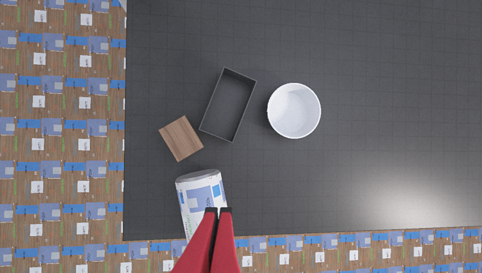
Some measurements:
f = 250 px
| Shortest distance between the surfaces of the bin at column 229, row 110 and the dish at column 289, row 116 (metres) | 0.031 |
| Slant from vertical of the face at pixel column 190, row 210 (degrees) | 59 |
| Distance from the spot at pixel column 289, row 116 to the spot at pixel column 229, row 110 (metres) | 0.111 |
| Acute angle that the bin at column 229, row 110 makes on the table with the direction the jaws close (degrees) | 69 |
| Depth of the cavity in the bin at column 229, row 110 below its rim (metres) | 0.038 |
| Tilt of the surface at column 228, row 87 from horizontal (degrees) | 0 |
